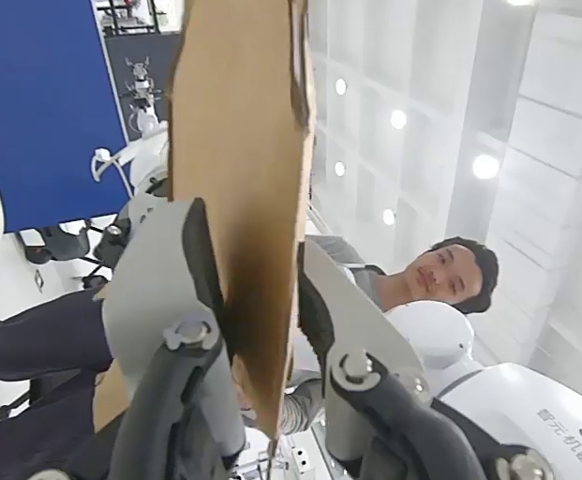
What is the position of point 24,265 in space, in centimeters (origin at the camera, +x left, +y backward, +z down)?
(149.4, -252.2, 14.4)

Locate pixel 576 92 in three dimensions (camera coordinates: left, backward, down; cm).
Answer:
(-351.5, -534.3, -182.1)

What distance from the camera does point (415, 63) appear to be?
6.512 meters

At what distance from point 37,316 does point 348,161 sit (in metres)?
7.011

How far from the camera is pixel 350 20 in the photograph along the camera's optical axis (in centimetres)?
712.0

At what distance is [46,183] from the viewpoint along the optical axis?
110.9cm

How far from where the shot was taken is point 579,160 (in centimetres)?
547.8

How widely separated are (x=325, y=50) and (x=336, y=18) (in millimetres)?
547

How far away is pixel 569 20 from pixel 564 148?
154.0 centimetres

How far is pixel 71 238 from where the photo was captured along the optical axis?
8.458 ft

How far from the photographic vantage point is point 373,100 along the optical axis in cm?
702.4

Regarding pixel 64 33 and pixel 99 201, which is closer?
pixel 64 33

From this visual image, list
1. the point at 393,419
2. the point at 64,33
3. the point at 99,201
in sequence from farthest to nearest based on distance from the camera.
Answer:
the point at 99,201 > the point at 64,33 > the point at 393,419

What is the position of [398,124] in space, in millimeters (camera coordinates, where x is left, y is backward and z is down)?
(-1620, -6722, -1737)

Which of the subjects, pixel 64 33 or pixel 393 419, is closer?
pixel 393 419

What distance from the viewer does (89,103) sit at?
1050mm

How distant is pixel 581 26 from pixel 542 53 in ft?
1.876

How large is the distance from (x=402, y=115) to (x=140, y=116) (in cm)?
507.8

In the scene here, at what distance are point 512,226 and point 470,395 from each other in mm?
6772

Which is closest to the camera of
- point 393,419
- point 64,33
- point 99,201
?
point 393,419

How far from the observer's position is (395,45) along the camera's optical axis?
21.444ft

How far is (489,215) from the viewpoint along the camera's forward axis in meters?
6.831
